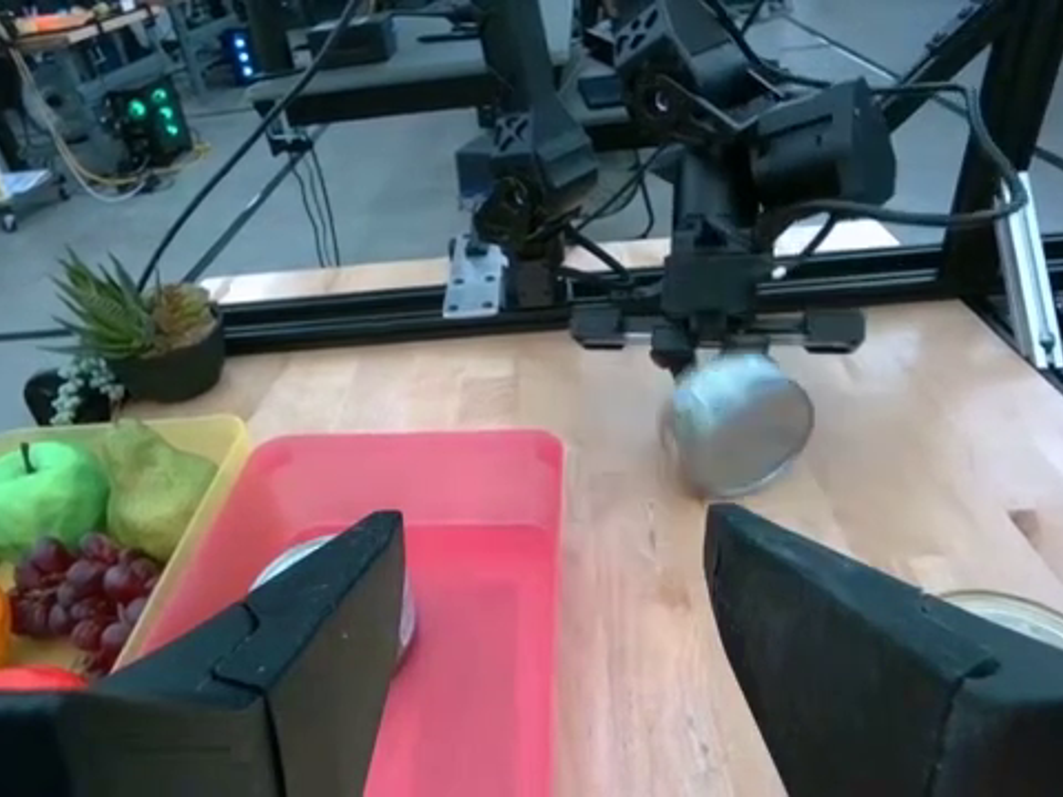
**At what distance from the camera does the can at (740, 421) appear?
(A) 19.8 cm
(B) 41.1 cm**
(B) 41.1 cm

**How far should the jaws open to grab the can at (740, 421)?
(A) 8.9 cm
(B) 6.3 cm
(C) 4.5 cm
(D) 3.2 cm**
(A) 8.9 cm

